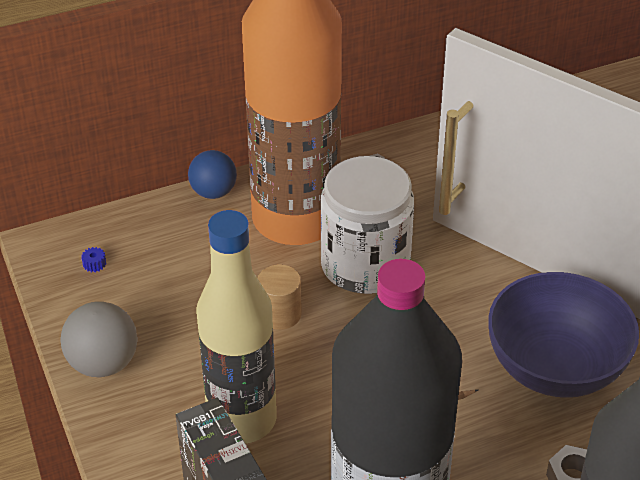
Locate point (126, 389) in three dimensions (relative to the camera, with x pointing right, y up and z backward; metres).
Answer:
(-0.171, -0.132, -1.186)

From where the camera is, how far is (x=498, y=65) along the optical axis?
1.161m

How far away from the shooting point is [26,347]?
1.620 metres

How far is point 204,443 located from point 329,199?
0.279 meters

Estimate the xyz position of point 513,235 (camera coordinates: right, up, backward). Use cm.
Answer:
(18.3, 0.4, -127.6)

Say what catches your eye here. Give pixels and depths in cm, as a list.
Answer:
- bottle [237,331]: 104.5 cm
- cylinder [283,294]: 120.4 cm

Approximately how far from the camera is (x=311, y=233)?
4.288ft

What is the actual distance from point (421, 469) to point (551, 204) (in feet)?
1.226

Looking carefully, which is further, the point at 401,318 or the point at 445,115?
the point at 445,115

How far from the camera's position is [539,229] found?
1.250 meters

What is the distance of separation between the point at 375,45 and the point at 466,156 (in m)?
0.313

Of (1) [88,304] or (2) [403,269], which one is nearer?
(2) [403,269]

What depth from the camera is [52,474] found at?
179.8 centimetres

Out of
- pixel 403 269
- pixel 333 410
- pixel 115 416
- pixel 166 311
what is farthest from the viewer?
pixel 166 311

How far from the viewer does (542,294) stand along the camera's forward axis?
1222mm

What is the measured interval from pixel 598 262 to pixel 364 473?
39.3 centimetres

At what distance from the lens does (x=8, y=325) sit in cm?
158.3

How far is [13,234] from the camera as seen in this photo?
4.349ft
